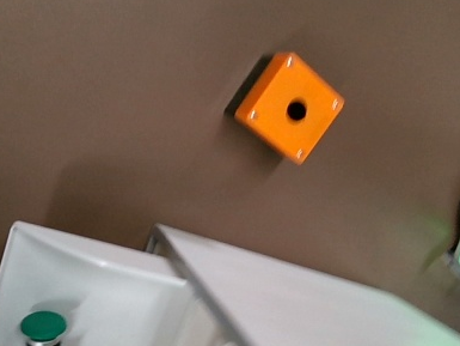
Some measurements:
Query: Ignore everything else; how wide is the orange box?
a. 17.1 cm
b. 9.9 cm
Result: b.
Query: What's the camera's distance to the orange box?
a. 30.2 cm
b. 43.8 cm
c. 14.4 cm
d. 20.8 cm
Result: b.
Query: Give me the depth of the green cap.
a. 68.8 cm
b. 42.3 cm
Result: b.
